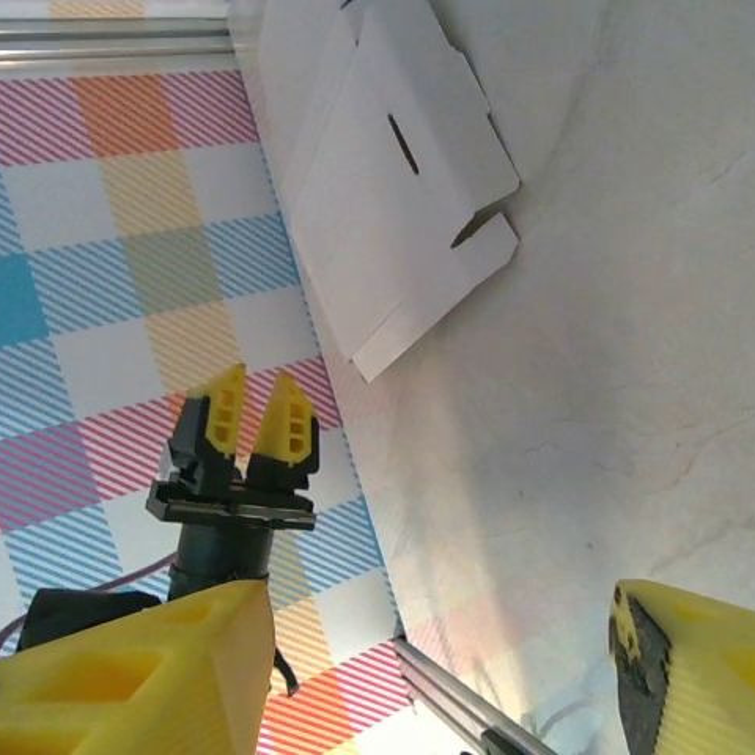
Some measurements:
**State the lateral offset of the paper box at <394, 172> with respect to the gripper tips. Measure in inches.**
left 0.9

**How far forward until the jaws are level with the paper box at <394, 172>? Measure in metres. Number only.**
0.303

